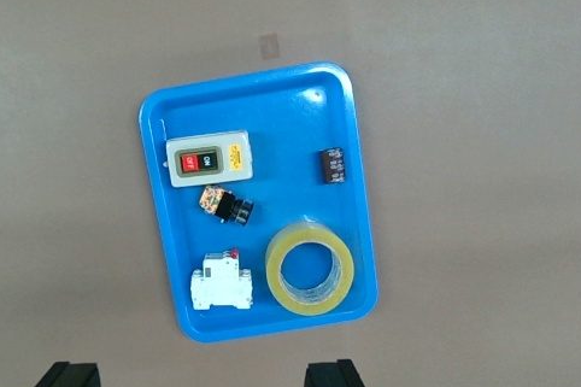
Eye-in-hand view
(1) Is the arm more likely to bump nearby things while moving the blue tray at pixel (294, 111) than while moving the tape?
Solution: Yes.
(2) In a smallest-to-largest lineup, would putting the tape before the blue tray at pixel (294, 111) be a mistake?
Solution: No.
